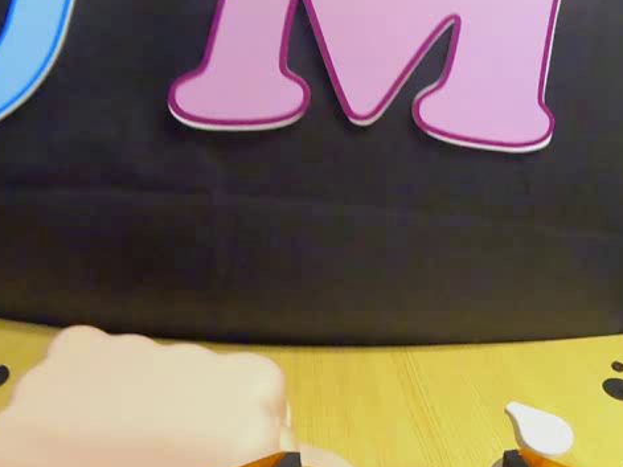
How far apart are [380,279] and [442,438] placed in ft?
0.709

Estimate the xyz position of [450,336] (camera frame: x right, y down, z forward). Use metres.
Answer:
(0.187, 0.161, 0.552)

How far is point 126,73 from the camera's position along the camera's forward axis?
34.3 centimetres

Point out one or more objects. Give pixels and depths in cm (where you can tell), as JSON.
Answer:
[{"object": "closed pink suitcase", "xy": [117, 430]}, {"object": "pale wooden bench", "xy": [408, 404], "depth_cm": 43.5}]

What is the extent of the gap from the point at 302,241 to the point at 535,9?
36.6cm

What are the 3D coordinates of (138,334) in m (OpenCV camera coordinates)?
(-0.251, 0.150, 0.554)

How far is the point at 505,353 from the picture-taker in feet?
1.719

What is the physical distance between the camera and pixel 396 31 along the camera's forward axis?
1.112ft

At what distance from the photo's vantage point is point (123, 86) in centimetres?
35.0

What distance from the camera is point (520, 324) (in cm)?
54.4

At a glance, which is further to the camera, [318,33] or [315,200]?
[315,200]

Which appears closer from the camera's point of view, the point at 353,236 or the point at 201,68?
the point at 201,68

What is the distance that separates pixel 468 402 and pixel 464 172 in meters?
0.295

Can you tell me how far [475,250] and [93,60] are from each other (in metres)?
0.473

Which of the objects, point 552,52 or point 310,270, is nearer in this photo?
point 552,52

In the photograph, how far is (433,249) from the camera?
0.468 meters

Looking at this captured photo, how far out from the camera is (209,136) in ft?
1.264

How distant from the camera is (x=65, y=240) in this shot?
0.450 m
